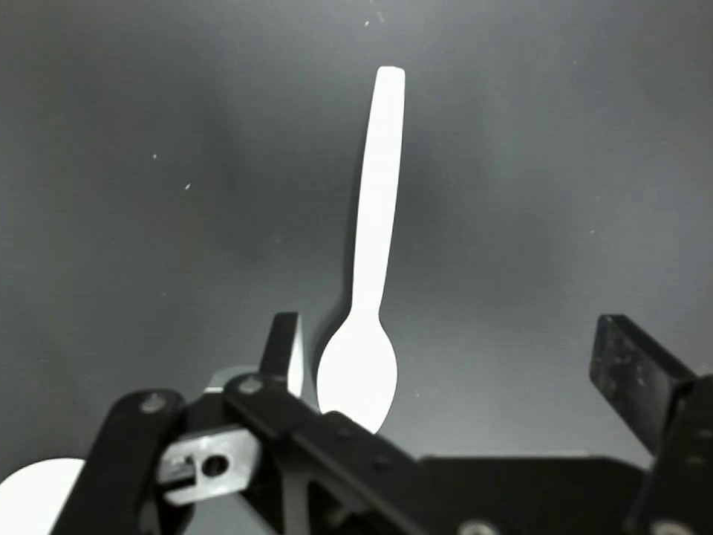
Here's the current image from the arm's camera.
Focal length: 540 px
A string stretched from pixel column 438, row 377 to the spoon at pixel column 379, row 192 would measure 8.2 centimeters.
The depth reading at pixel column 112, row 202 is 20.1 centimeters.
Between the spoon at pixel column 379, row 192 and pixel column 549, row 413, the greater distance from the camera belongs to pixel column 549, row 413.
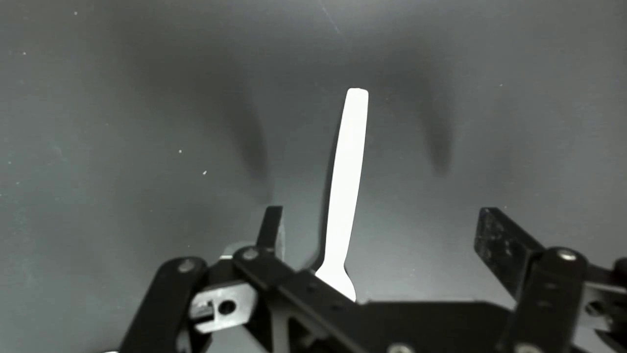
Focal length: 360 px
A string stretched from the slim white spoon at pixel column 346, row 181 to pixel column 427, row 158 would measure 4.2 centimeters.
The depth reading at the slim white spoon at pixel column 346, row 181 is 18.1 centimeters.
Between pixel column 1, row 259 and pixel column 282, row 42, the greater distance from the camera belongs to pixel column 1, row 259.
